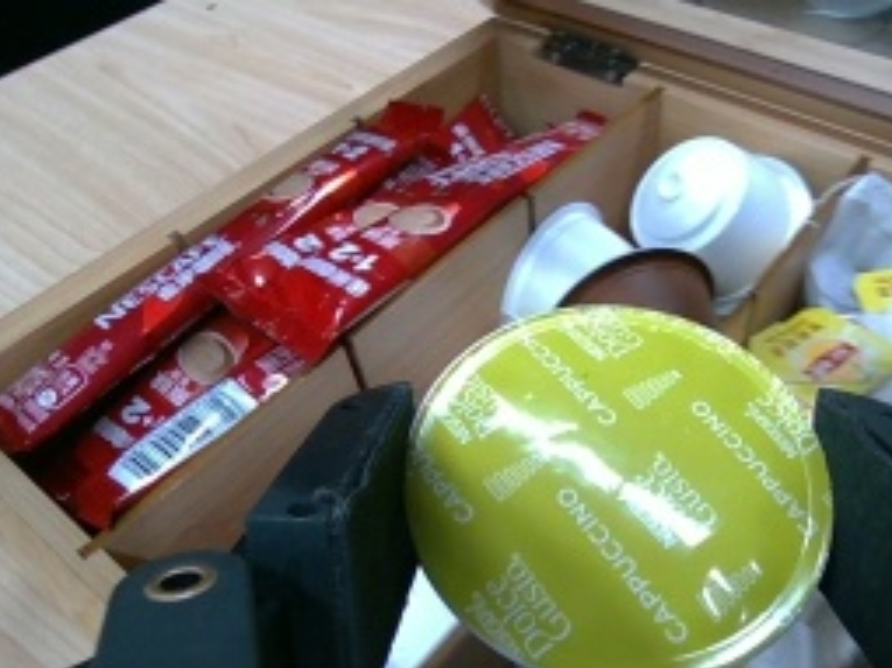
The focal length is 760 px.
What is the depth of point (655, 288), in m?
0.199
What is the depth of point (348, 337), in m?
0.181
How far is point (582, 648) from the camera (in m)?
0.074
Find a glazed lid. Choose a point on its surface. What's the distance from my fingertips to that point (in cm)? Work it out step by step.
Where the fingertips would meet: at (610, 477), depth: about 11.2 cm
Glazed lid: at (617, 494), depth: about 8.2 cm
Forward = object depth - fingertip depth = 8.2 - 11.2 = -3.0 cm
Right of the fingertips: about -0.2 cm
Down from the fingertips: about 0.0 cm
Total distance = sqrt(forward^2 + right^2 + down^2) = sqrt((-3.0)^2 + (-0.2)^2 + 0.0^2) = 3.0 cm
